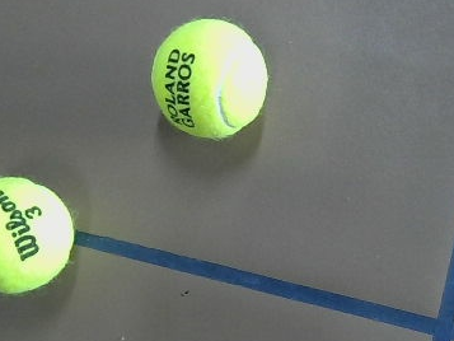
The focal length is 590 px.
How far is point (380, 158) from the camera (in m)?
0.370
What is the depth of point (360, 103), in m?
0.376
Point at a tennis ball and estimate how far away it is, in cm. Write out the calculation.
Pixel: (210, 75)
Edge pixels: (209, 19), (209, 138)
Size in pixels = 138 - 19 = 119 px
True size ≈ 6.7 cm
Distance from the camera = focal length · true size / size in pixels = 590 · 6.7 / 119 = 33.2 cm
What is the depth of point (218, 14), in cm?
39.2
